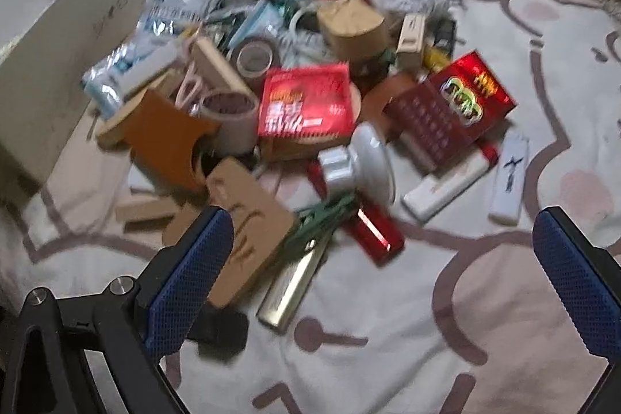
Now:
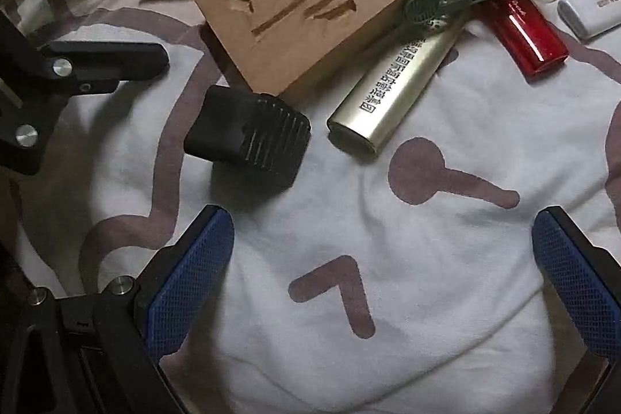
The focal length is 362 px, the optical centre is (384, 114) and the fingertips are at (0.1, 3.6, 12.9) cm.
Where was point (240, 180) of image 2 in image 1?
[215, 348]
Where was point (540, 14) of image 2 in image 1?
[385, 212]
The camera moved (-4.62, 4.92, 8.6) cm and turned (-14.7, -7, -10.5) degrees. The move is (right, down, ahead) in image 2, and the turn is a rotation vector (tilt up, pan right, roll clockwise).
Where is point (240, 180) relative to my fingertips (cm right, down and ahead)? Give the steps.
Match in image 1: (215, 348)
Lens distortion: too large to triangulate
Estimated depth ≈ 11.1 cm
Right of the camera ≈ -4.7 cm
Down from the camera ≈ 2.2 cm
From the fingertips = (right, down, depth) − fingertips = (-4.7, 2.2, 11.1) − (0.1, 3.6, 12.9) = (-4.8, -1.4, -1.8) cm
Is that point where the fingertips would close? no
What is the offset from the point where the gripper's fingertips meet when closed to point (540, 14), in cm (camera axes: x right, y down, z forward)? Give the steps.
Match in image 1: (385, 212)
Lens distortion: too large to triangulate
Estimated depth ≈ 13.6 cm
Right of the camera ≈ 6.5 cm
Down from the camera ≈ -4.2 cm
From the fingertips = (right, down, depth) − fingertips = (6.5, -4.2, 13.6) − (0.1, 3.6, 12.9) = (6.4, -7.8, 0.7) cm
Is that point where the fingertips would close? no
